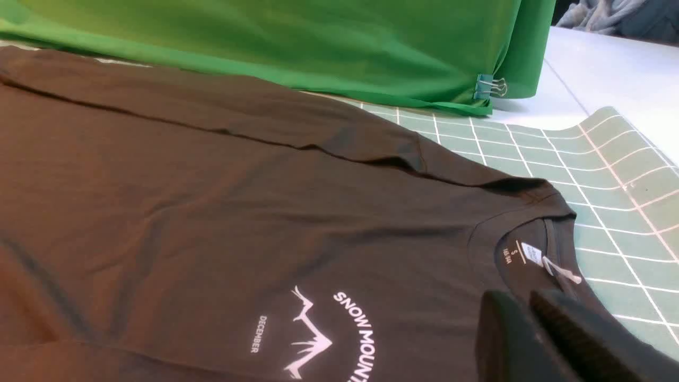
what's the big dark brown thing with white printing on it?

A brown T-shirt

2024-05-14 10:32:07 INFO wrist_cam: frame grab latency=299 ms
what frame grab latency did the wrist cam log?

The logged frame grab latency was 299 ms.

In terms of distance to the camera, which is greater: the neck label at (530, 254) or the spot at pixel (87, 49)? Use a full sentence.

As for the neck label at (530, 254) and the spot at pixel (87, 49), the farther away is the spot at pixel (87, 49).

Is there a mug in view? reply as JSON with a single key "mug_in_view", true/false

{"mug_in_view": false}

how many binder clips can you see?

There is one binder clip.

